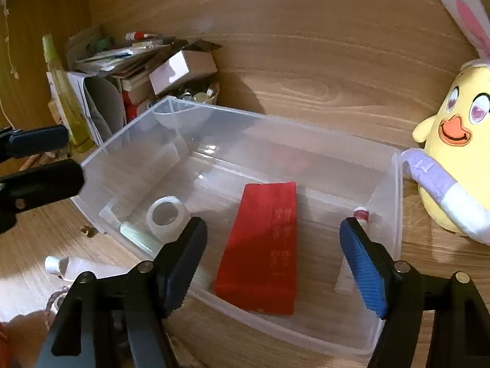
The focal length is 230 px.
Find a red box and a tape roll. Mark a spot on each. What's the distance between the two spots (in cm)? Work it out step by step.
Red box: pixel (265, 251), depth ~ 16.3 cm
Tape roll: pixel (166, 214), depth ~ 18.9 cm
Difference in the image plane ~ 9.4 cm
Depth difference = 18.9 - 16.3 = 2.6 cm
Total distance = sqrt(difference in the image plane**2 + depth difference**2) = sqrt(9.4**2 + 2.6**2) = 9.8 cm
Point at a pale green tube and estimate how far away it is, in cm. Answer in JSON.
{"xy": [137, 236], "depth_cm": 19.2}
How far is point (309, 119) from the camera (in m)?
0.324
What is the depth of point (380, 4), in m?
0.191
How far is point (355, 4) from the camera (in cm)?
20.2
